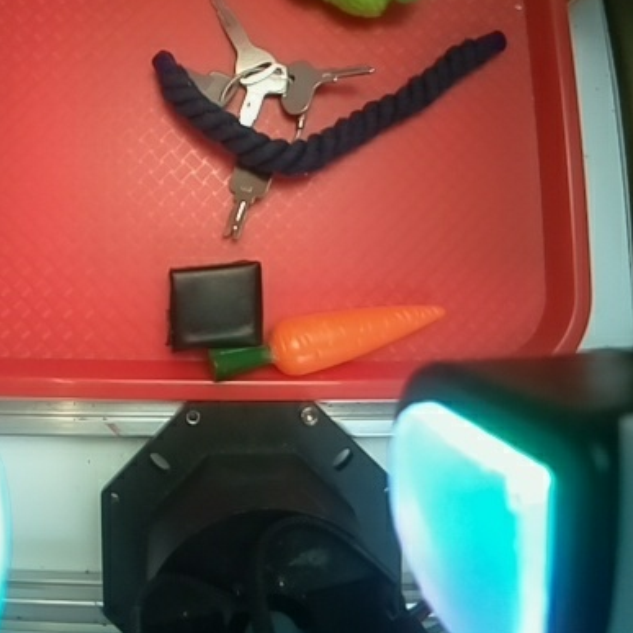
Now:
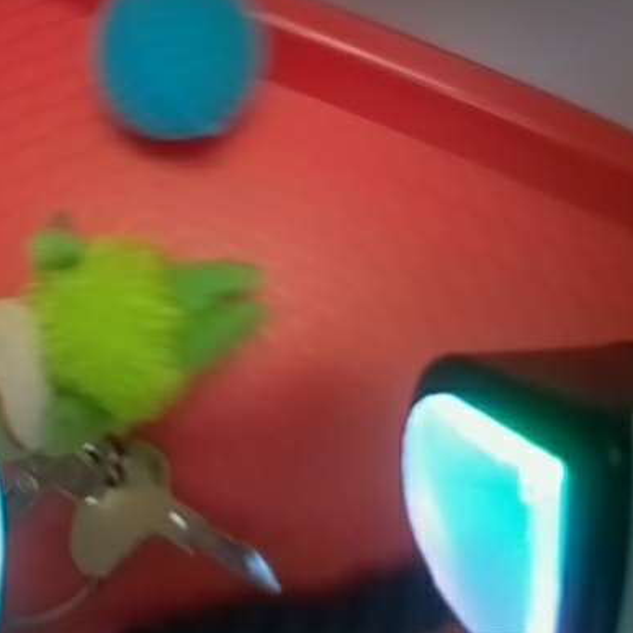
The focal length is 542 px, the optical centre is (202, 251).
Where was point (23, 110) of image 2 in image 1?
out of view
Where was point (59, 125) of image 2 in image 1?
out of view
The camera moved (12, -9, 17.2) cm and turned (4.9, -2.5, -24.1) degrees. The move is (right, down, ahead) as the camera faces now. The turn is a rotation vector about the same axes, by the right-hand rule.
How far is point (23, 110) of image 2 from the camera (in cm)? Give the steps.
Match in image 1: out of view, so can't triangulate
Estimated depth ~ 15.1 cm
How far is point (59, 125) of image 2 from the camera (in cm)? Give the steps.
Match in image 1: out of view, so can't triangulate
Estimated depth ~ 15.1 cm
